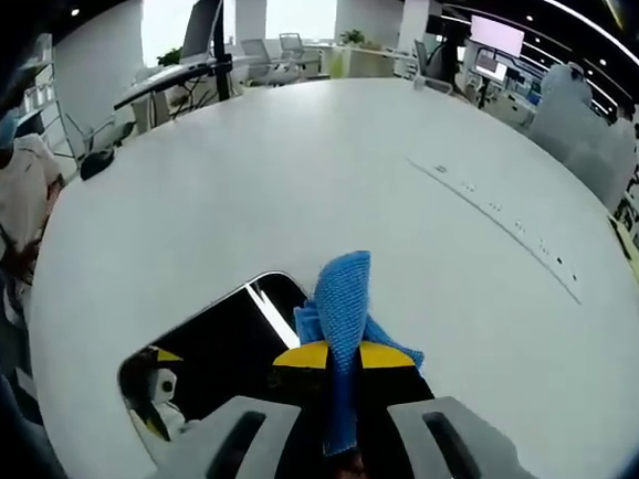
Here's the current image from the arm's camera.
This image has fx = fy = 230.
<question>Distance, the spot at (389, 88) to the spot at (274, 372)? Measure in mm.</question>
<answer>about 745 mm</answer>
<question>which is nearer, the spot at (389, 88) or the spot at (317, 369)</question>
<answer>the spot at (317, 369)</answer>
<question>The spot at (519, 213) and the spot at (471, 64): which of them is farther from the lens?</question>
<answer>the spot at (471, 64)</answer>
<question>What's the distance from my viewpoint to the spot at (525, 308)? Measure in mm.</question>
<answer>about 139 mm</answer>
